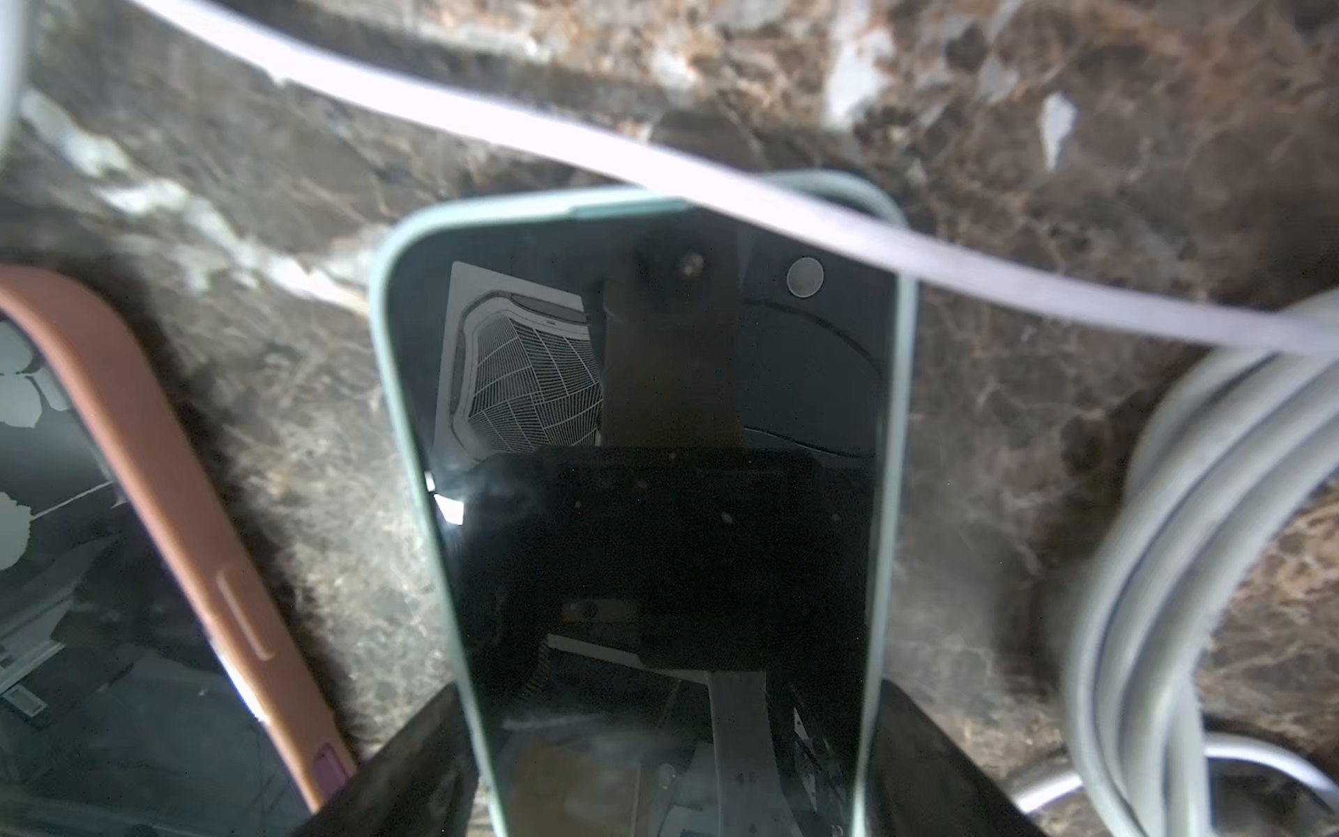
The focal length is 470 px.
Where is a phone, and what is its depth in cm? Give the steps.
Position in the image: (648, 370)
Endpoints: (417, 511), (896, 511)
Size in pixels = 896 - 417 = 479 px
Physical size ≈ 7.8 cm
Distance from the camera = focal length × physical size / size in pixels = 470 × 7.8 / 479 = 7.7 cm
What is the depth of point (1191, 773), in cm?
8.1
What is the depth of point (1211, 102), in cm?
6.5
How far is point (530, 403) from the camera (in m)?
0.073
